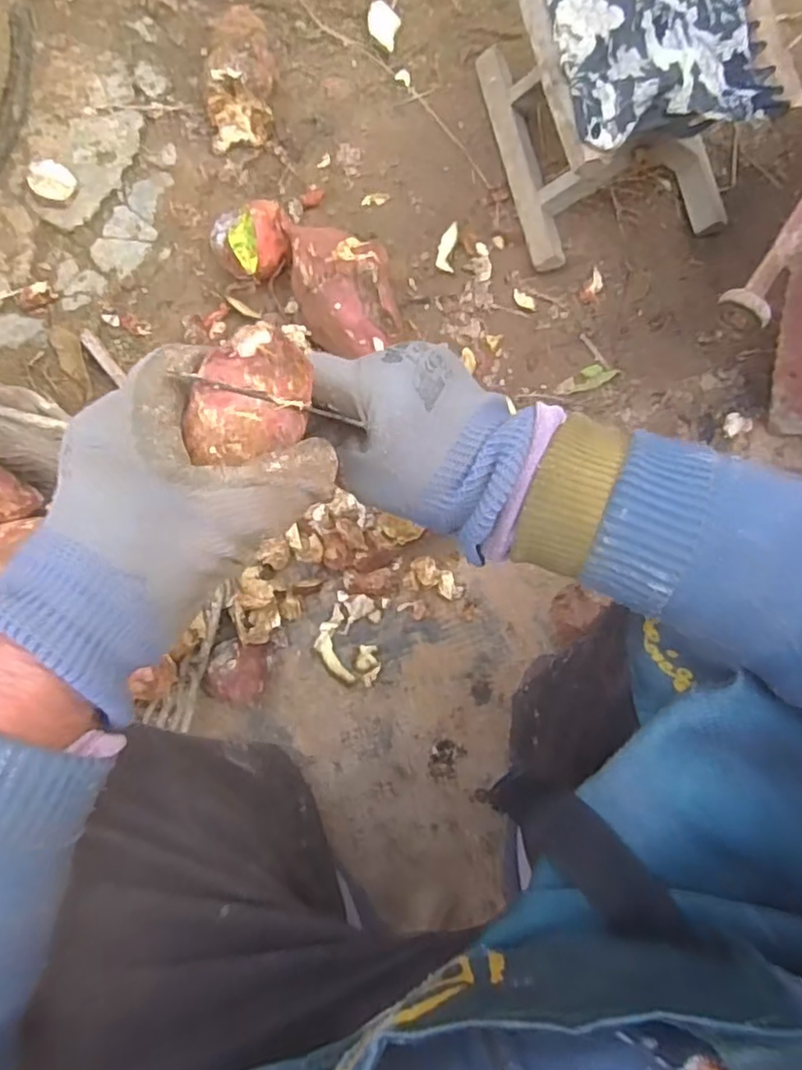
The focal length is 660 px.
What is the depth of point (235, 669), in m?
0.648
